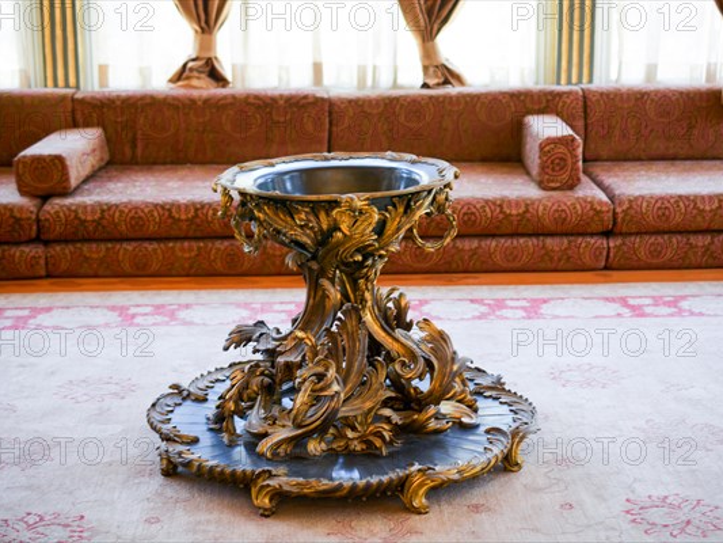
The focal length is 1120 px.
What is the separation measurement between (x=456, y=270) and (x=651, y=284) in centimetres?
89

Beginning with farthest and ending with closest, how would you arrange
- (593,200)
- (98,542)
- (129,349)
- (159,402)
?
(593,200)
(129,349)
(159,402)
(98,542)

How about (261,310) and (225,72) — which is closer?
(261,310)

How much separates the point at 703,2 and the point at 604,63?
653 millimetres

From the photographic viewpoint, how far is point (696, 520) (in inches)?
113

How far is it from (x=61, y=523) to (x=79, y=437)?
59cm

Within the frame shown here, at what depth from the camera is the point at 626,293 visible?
4945 millimetres

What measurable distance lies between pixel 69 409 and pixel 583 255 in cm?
256

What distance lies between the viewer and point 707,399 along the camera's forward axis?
372 centimetres

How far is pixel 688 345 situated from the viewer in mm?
4269

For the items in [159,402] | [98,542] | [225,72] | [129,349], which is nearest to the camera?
[98,542]

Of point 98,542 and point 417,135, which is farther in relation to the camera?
point 417,135

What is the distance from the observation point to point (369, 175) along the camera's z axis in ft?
11.1

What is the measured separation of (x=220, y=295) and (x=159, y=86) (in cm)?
205

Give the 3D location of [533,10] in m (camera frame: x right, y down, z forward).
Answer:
(1.00, -1.52, 6.51)

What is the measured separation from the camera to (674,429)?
3.48m

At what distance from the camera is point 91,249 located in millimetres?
5169

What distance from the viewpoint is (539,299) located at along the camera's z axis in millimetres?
4887

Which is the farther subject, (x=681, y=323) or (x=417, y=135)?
(x=417, y=135)

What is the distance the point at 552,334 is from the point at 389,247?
147cm

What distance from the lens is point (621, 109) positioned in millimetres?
5873

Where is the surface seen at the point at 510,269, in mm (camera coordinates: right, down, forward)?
(699, -10, 5231)

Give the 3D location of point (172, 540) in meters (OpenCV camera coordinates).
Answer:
(-0.47, 0.68, 2.82)
